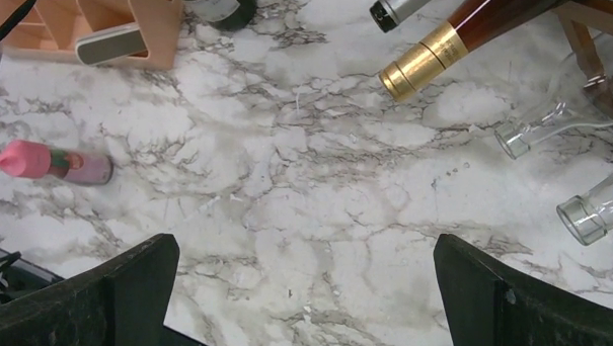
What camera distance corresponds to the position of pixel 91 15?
55.0cm

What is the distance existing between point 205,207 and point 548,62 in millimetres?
402

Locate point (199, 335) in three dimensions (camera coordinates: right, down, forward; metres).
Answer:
(-0.127, 0.193, 0.517)

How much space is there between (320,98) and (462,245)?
0.383 metres

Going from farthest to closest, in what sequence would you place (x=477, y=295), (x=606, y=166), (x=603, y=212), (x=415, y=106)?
(x=415, y=106), (x=606, y=166), (x=603, y=212), (x=477, y=295)

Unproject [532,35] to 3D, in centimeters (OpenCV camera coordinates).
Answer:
(21.8, -13.2, 41.8)

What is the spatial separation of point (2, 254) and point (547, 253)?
2.386 ft

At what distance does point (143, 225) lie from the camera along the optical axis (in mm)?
569

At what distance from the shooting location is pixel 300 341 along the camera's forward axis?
1.538ft

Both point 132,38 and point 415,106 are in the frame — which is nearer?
point 415,106

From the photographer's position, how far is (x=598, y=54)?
34.9cm

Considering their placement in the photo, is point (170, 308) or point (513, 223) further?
point (170, 308)

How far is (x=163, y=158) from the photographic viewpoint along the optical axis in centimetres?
56.9

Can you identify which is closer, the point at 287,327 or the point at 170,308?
the point at 287,327

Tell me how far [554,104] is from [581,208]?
115 mm

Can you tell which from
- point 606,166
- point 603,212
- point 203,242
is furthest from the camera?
point 203,242

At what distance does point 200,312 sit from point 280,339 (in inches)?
4.24

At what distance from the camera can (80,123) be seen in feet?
2.077

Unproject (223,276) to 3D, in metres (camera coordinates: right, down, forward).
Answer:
(-0.097, 0.122, 0.515)

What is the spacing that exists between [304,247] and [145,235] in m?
0.220

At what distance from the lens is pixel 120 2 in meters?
0.540

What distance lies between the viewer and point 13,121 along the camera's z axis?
687 mm

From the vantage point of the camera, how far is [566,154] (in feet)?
1.291
